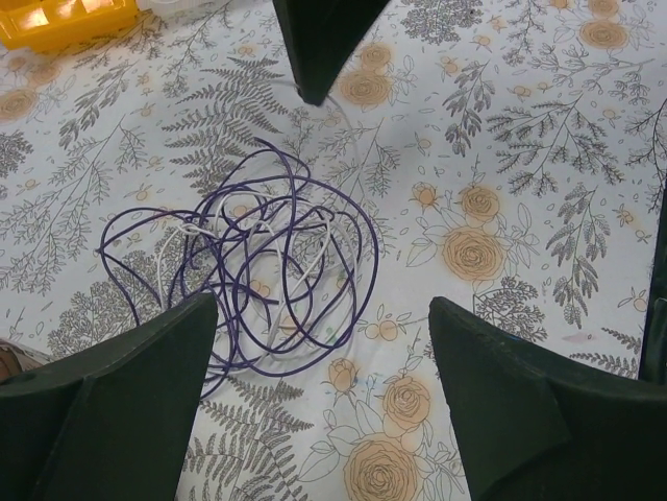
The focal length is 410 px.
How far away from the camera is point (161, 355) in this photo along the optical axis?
0.333ft

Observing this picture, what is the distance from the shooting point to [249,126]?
1.098 feet

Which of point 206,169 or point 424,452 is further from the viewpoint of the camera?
point 206,169

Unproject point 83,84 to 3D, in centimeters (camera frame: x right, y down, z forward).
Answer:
(-22.2, -15.6, 37.1)

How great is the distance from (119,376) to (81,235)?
0.259m

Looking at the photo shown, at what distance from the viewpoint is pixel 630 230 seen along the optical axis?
0.272 m

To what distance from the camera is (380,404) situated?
233 millimetres

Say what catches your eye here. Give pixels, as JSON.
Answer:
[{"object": "cables", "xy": [249, 252]}]

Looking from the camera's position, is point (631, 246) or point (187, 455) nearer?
point (187, 455)

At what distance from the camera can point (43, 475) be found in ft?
0.207

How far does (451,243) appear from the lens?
0.276 metres

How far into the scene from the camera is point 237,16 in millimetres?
402

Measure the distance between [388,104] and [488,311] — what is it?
0.186 m

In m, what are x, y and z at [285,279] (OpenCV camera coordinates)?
(-0.026, 0.016, 0.264)

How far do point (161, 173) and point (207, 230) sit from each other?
0.069 metres

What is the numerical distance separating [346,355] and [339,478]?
0.066 meters

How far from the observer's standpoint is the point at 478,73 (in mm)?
347
